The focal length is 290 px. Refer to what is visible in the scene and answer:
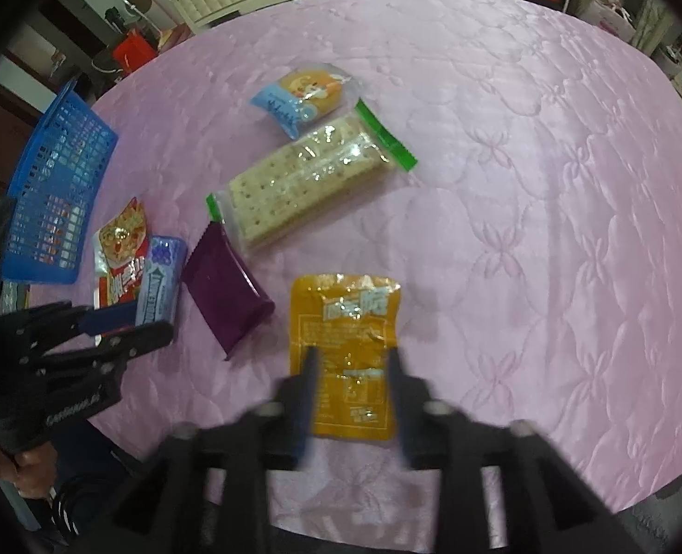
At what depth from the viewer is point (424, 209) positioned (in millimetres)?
159

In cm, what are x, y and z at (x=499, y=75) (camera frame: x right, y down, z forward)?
(13.0, -17.0, 16.5)

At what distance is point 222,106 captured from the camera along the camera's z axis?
0.723 ft

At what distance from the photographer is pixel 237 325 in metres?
0.159

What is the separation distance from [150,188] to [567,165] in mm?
354

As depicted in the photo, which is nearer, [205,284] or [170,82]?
[205,284]

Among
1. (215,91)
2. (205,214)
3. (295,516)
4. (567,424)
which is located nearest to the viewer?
(567,424)

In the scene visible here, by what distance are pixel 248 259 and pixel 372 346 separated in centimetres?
10.0

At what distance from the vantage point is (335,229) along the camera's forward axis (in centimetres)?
16.9

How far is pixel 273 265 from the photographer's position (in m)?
0.173

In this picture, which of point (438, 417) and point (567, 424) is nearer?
point (438, 417)

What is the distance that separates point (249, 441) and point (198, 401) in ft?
0.439

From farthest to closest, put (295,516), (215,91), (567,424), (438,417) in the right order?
(215,91) > (295,516) > (567,424) > (438,417)

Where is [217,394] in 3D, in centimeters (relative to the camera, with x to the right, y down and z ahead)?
(-8.4, 7.9, 16.6)

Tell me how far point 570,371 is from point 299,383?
0.154 m

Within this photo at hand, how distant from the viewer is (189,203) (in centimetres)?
20.2

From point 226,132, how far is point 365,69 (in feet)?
0.429

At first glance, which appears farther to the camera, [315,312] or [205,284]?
[205,284]

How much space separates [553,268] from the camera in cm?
13.5

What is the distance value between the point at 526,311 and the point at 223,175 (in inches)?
9.03

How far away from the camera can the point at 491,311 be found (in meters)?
0.140

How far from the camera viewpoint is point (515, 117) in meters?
0.156

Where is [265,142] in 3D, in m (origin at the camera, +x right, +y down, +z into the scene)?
(-0.059, -0.103, 0.196)
